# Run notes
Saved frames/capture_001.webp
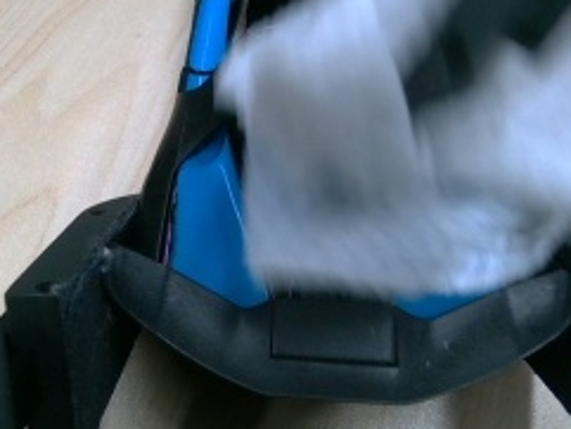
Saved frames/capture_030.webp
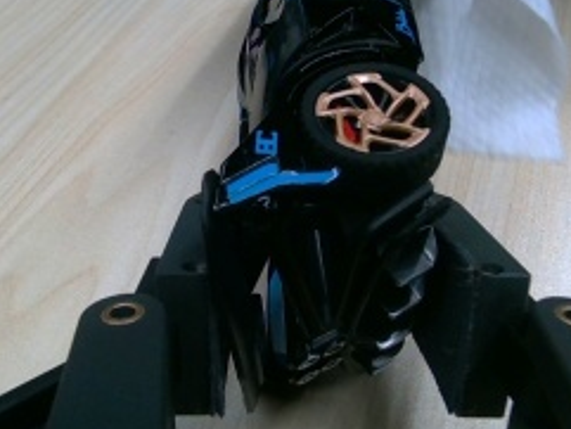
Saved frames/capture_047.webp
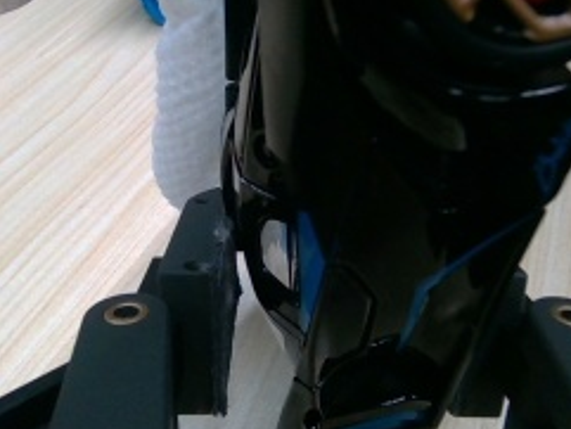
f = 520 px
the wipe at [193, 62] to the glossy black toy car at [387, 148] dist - 4.6cm
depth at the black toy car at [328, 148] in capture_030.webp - 7.0cm
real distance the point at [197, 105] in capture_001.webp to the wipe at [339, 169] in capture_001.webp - 3.8cm
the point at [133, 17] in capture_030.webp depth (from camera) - 21.0cm
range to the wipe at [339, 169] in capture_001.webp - 5.6cm
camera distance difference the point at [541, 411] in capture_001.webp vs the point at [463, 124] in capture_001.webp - 4.2cm
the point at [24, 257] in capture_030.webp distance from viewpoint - 14.2cm
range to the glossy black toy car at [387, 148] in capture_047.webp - 5.4cm
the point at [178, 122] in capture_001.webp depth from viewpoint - 8.4cm
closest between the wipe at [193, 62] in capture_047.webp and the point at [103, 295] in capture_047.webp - the wipe at [193, 62] in capture_047.webp
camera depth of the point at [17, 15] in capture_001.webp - 14.8cm
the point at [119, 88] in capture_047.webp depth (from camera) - 26.1cm
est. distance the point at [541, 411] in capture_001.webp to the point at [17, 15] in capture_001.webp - 16.7cm
